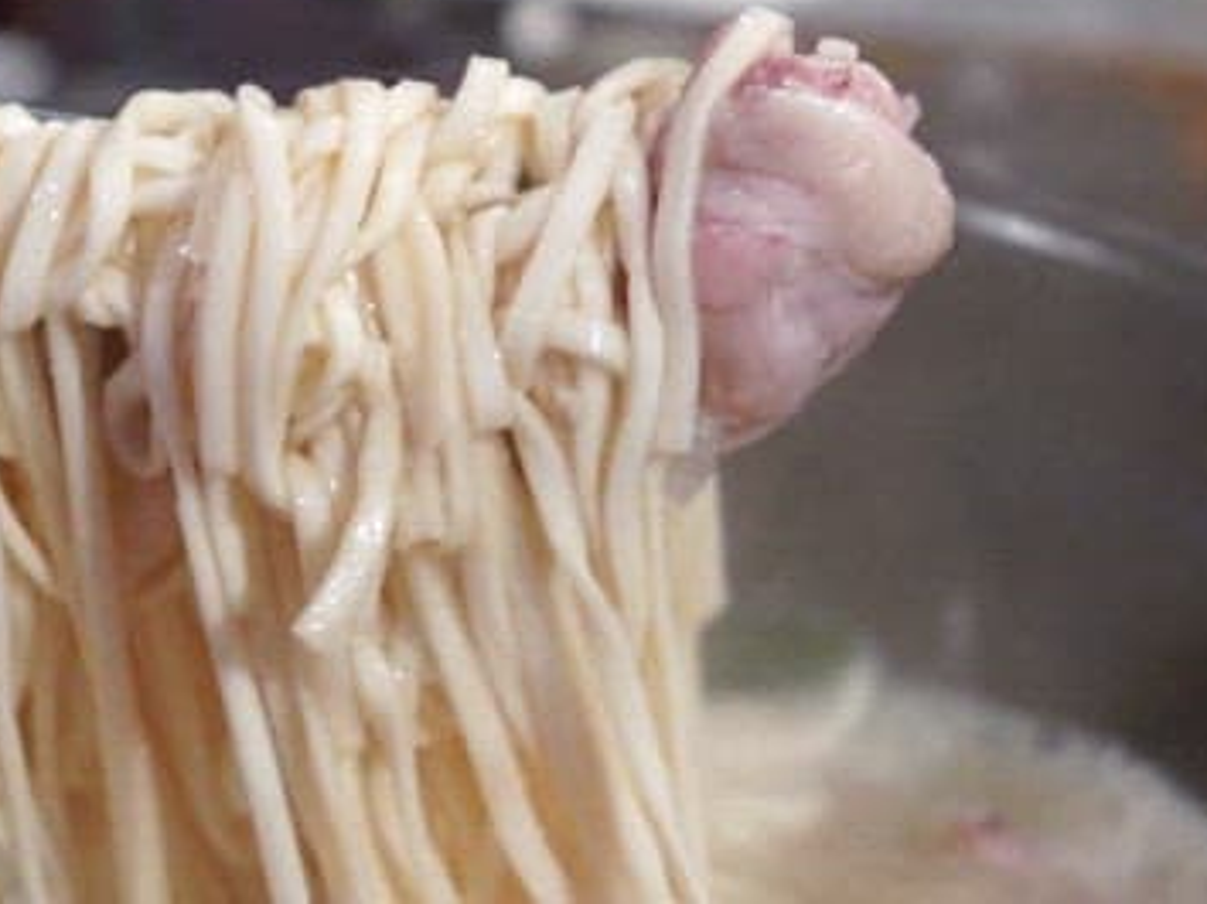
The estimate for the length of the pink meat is 4.2 centimeters.
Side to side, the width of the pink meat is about 2.5 centimeters.
